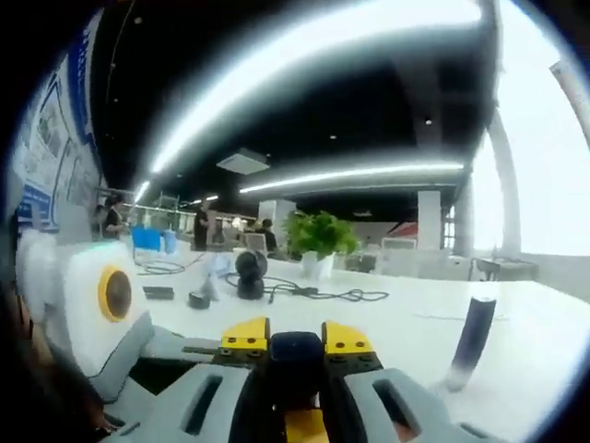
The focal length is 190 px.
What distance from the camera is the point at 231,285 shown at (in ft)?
2.06

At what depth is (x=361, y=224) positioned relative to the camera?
525.0 centimetres

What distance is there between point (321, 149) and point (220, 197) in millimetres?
3088

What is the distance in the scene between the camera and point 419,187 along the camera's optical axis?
14.778 ft

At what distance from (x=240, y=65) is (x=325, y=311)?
2372 millimetres

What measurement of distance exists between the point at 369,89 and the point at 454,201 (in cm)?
429.0

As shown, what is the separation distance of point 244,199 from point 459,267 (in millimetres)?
4990

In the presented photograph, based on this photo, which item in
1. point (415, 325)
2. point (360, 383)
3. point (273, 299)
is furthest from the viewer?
point (273, 299)

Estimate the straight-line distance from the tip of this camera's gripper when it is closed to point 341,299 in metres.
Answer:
0.50

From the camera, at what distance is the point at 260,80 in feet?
5.92

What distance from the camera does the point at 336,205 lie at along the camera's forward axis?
5.49 m

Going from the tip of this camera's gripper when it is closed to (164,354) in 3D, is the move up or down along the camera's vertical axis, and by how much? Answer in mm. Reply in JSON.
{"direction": "down", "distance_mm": 19}

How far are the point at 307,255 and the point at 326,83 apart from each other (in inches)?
81.29

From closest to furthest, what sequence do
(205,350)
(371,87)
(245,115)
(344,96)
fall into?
(205,350) < (371,87) < (344,96) < (245,115)

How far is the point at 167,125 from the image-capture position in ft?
7.83

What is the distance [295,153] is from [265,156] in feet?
2.04

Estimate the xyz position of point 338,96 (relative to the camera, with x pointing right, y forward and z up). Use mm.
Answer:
(437, 2038, 1662)

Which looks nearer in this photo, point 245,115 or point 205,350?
point 205,350

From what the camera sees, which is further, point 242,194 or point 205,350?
point 242,194

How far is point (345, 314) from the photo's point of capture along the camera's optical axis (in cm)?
44.8

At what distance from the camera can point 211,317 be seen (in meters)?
0.34

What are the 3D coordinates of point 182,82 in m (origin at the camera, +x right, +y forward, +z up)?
(-1.527, 1.585, 1.836)

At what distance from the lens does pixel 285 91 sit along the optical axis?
79.20 inches

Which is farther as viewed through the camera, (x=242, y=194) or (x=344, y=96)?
(x=242, y=194)

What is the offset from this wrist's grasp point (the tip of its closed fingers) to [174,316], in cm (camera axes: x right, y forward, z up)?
(-27.6, 17.9, -12.4)

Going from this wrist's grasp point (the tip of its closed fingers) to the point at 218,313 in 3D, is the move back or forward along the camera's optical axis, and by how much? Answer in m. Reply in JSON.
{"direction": "forward", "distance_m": 0.251}

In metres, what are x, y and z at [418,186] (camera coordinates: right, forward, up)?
(3.022, 4.492, 1.099)
